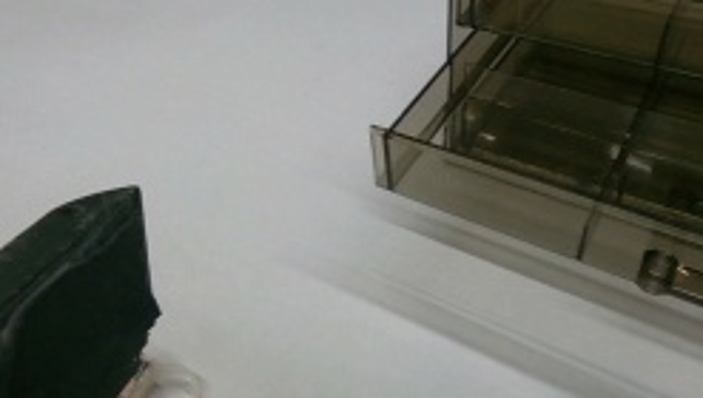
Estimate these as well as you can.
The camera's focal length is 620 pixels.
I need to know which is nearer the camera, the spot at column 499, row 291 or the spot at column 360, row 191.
The spot at column 499, row 291
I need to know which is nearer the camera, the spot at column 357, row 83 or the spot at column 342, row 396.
The spot at column 342, row 396
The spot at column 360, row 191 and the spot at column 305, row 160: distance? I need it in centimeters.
3.6 centimeters
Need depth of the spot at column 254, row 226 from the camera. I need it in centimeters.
27.4 centimeters
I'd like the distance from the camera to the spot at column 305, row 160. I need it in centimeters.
30.5 centimeters
